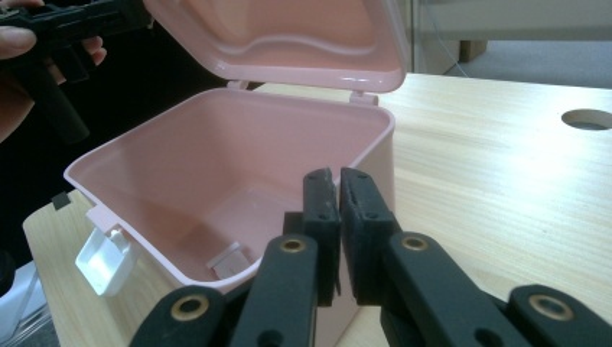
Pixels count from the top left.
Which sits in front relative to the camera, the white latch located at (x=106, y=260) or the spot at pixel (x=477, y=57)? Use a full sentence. Between the spot at pixel (x=477, y=57) and the white latch located at (x=106, y=260), the nearer to the camera turns out to be the white latch located at (x=106, y=260).
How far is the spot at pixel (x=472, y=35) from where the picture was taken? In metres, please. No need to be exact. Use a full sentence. The spot at pixel (x=472, y=35) is at a depth of 1.47 metres.
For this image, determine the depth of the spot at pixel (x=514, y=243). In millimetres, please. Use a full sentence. The distance from the camera to the spot at pixel (x=514, y=243) is 248 millimetres.
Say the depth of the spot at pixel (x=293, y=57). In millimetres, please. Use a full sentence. The spot at pixel (x=293, y=57) appears at a camera distance of 261 millimetres.
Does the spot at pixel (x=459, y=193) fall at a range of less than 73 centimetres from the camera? yes
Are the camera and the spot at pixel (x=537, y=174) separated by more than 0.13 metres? yes
